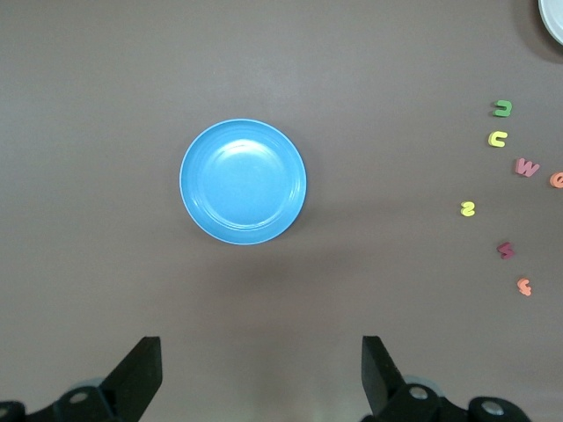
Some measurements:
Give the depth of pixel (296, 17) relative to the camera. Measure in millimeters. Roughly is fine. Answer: 505
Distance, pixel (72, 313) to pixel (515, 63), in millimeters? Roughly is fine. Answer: 842
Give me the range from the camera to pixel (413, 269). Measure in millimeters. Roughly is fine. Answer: 590
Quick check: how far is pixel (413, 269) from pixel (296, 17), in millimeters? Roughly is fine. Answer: 448
